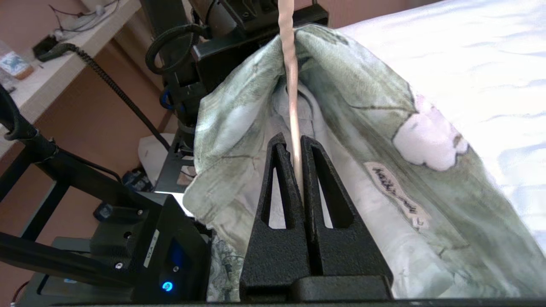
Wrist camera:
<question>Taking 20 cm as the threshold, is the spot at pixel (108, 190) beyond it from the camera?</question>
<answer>Yep.</answer>
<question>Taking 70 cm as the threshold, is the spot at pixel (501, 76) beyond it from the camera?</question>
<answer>Nope.</answer>
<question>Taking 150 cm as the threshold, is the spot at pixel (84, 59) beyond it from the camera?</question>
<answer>Nope.</answer>
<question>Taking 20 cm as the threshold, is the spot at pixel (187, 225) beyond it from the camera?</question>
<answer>Yep.</answer>
